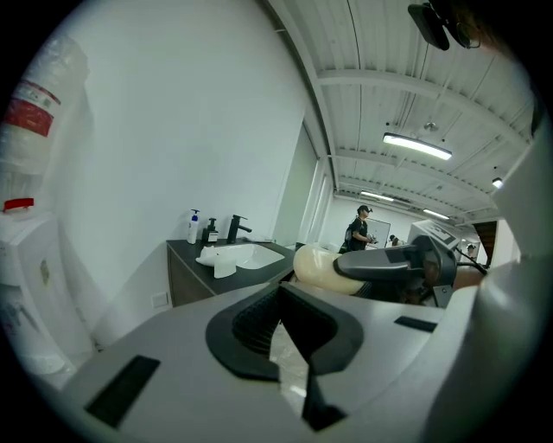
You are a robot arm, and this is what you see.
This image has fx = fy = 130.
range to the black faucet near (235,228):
3 feet
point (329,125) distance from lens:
6 feet
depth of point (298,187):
7 feet
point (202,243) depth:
2 feet
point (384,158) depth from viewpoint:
8 feet
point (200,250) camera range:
2 feet
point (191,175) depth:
2 feet
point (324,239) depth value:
15 feet
